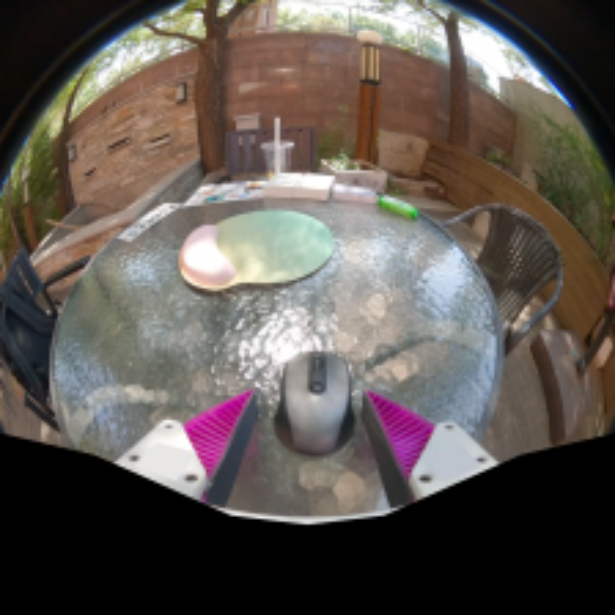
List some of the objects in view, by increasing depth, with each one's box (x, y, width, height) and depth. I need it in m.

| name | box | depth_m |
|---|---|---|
| gray computer mouse | [275, 351, 79, 105] | 0.155 |
| green mouse pad | [178, 211, 157, 80] | 0.354 |
| green marker | [379, 195, 38, 25] | 0.468 |
| white box | [264, 173, 71, 27] | 0.500 |
| clear plastic cup | [261, 140, 33, 38] | 0.537 |
| wooden bench | [225, 126, 91, 50] | 1.050 |
| white planter box | [321, 159, 66, 33] | 1.578 |

